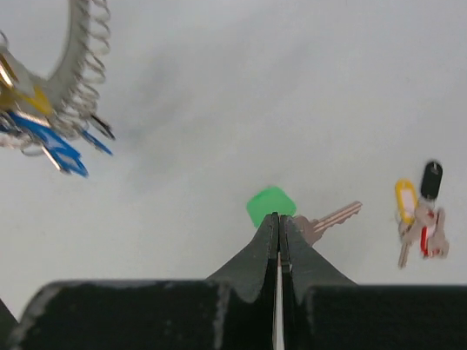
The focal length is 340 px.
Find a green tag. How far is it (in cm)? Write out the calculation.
Location: (271, 199)
Opposite edges: (248, 213), (289, 198)
Size in the image = √((289 - 248)² + (213 - 198)²) = 44 px
Physical size ≈ 4.5 cm
Depth = focal length · physical size / size in the image = 340 · 4.5 / 44 = 34.8 cm
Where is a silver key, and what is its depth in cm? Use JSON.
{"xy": [314, 228], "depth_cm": 34.6}
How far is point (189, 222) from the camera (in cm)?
33.1
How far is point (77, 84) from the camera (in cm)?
22.0
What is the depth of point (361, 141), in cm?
37.9
